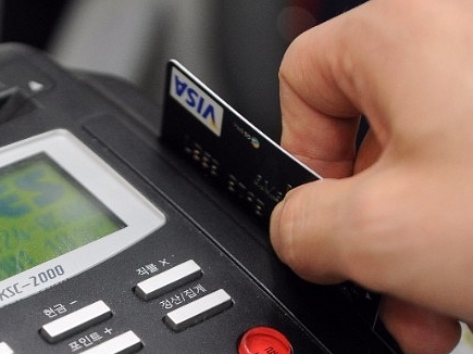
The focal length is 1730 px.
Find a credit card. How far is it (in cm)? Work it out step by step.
Position in the image: (237, 157)
Endpoints: (167, 64), (376, 323)
Size in the image = √((376 - 167)² + (323 - 64)²) = 333 px
Actual size ≈ 7.8 cm
Distance = focal length × actual size / size in the image = 1730 × 7.8 / 333 = 40.5 cm
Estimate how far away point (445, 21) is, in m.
0.356
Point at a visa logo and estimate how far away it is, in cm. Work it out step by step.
Position in the image: (196, 101)
Endpoints: (172, 67), (221, 134)
Size in the image = √((221 - 172)² + (134 - 67)²) = 83 px
Actual size ≈ 2.0 cm
Distance = focal length × actual size / size in the image = 1730 × 2.0 / 83 = 41.7 cm
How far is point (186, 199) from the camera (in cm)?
41.3
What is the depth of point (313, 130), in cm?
40.1
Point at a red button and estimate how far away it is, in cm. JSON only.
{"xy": [264, 349], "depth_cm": 37.8}
